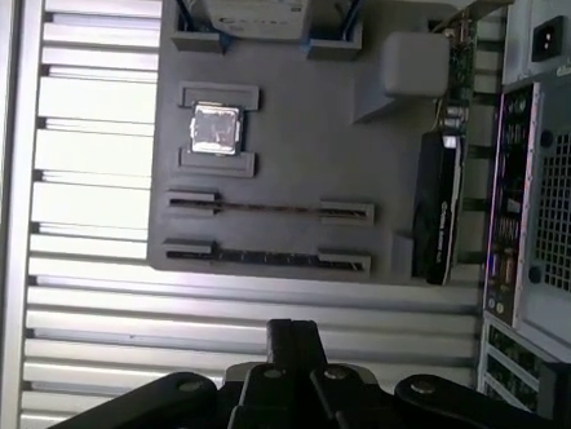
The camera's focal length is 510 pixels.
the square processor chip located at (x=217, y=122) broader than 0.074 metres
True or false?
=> false
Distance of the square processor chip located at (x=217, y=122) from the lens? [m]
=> 0.359 metres
